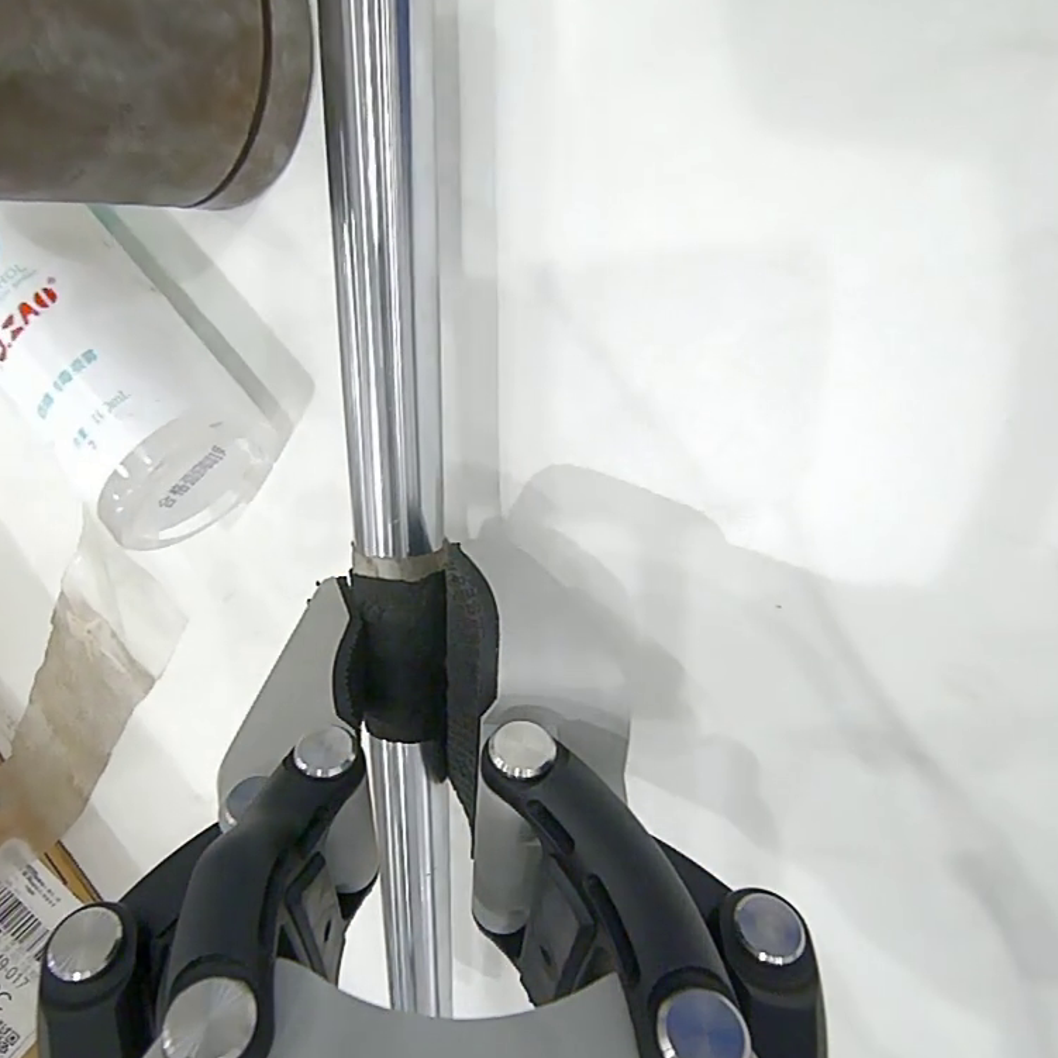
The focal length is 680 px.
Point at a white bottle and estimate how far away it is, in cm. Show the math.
Pixel: (164, 444)
Opposite edges: (4, 392), (148, 281)
Size in the image = √((148 - 4)² + (392 - 281)²) = 182 px
Real size ≈ 3.4 cm
Distance = focal length · real size / size in the image = 680 · 3.4 / 182 = 12.7 cm
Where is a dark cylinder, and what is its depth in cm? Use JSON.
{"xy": [96, 26], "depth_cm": 8.5}
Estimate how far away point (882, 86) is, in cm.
7.6
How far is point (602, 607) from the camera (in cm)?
12.3
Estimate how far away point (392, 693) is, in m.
0.120
